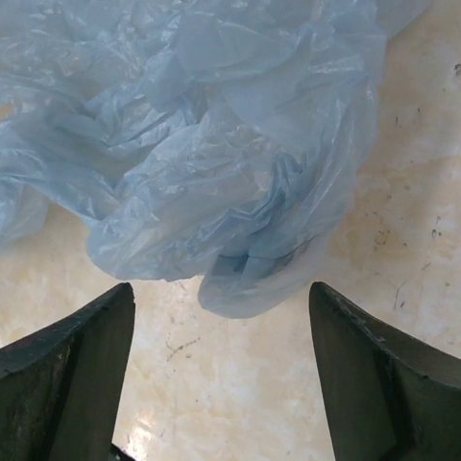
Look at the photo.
Input: How far do the fingertips need to slide left or right to match up with the trash bag @ x=126, y=71? No need to be exact. Don't use digits.
Output: Left six centimetres.
Input: remaining TCP advance to the trash bag @ x=126, y=71? No need to be exact. Don't use digits.
Output: Seventeen centimetres.
